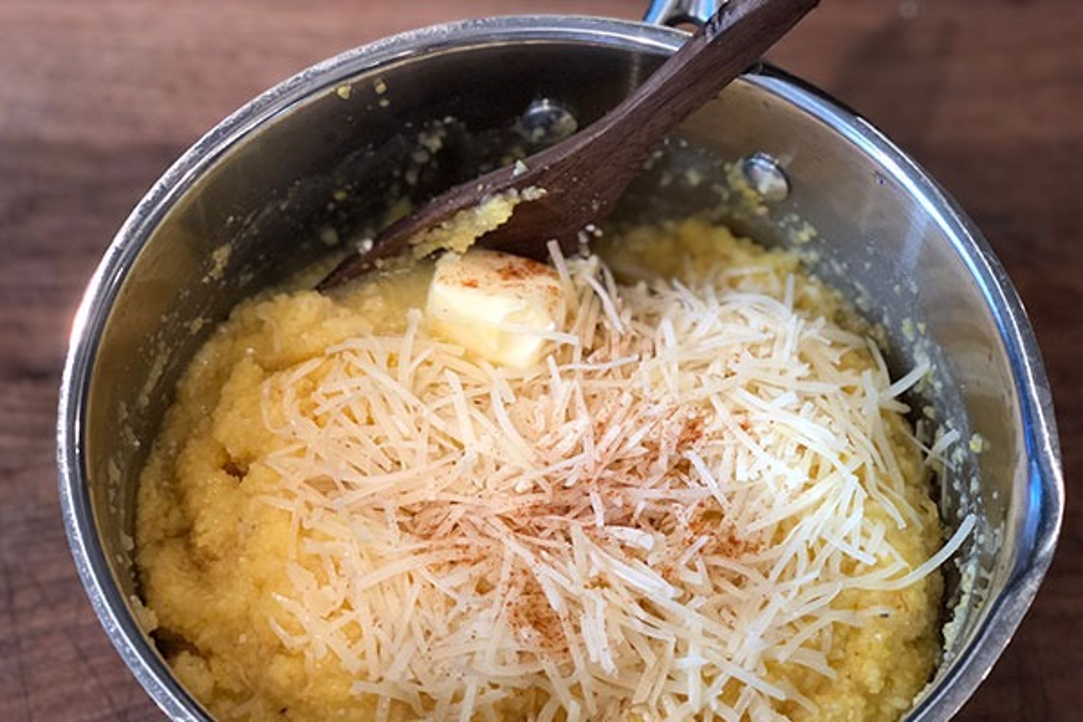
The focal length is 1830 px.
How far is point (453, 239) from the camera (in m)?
0.386
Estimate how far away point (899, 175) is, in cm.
36.5
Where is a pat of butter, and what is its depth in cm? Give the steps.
Location: (495, 305)
Edge pixels: (430, 286), (560, 325)
Size in pixels = sqrt((560 - 430)^2 + (325 - 286)^2) = 136 px
Physical size: about 2.8 cm
Distance = focal length * physical size / size in pixels = 1830 * 2.8 / 136 = 37.7 cm
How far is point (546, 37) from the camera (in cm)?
37.3
